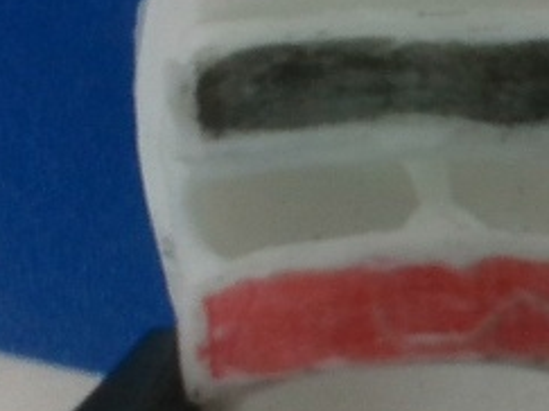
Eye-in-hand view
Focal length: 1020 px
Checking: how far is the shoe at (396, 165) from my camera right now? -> 101 millimeters.
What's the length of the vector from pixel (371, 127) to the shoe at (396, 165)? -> 5 millimeters.
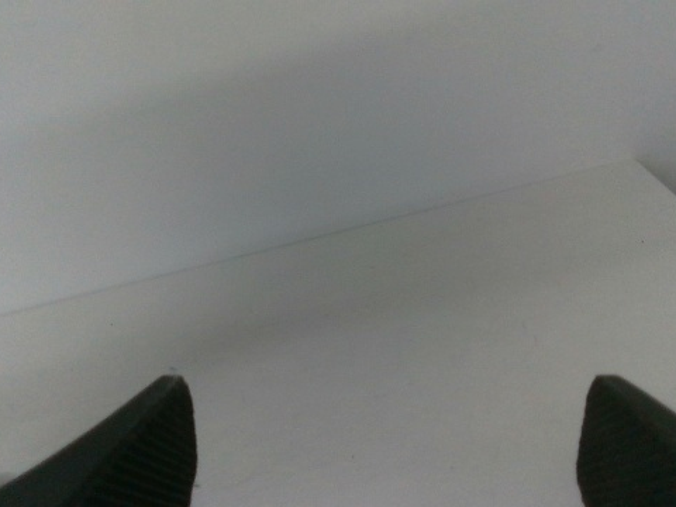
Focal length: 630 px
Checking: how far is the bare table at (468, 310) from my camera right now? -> 461 millimeters.
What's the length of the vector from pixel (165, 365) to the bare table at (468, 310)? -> 246 millimeters.
